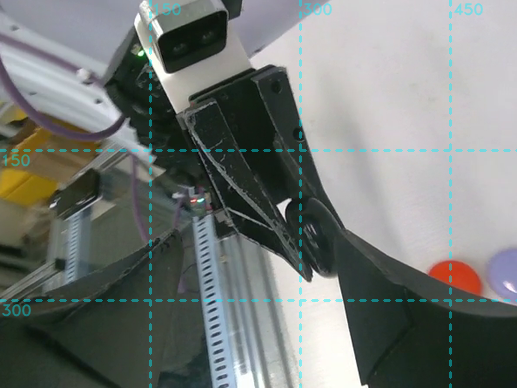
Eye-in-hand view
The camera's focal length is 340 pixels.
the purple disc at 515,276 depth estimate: 291 mm.
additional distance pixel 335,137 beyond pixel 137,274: 378 mm.
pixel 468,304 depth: 67 mm.
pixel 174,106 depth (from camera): 215 mm.
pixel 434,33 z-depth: 445 mm.
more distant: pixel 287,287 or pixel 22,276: Pixel 22,276.
